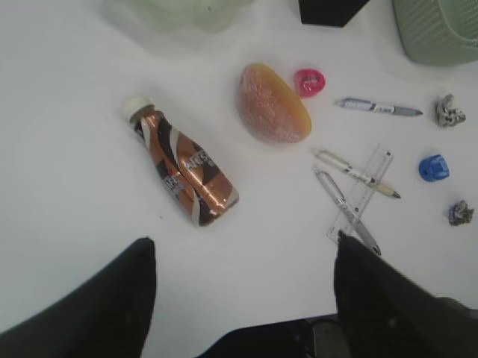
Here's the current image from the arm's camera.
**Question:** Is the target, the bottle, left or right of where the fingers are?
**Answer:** left

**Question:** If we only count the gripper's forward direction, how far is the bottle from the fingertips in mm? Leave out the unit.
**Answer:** 253

